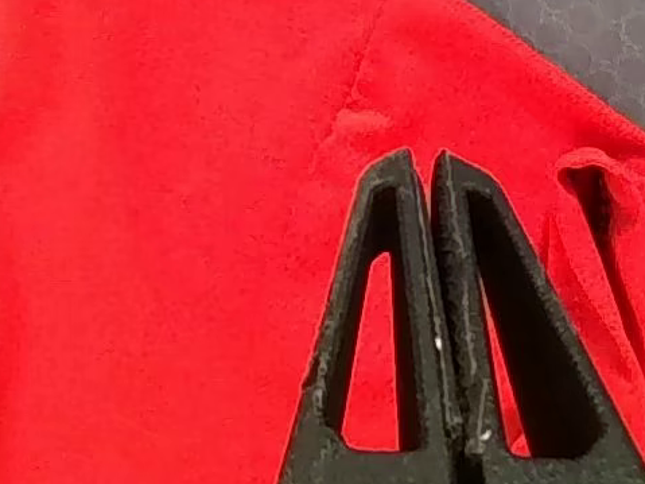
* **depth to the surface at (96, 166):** 23.7 cm.
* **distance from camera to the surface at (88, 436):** 23.8 cm.
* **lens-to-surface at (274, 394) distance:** 22.6 cm.
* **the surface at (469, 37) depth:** 20.2 cm.
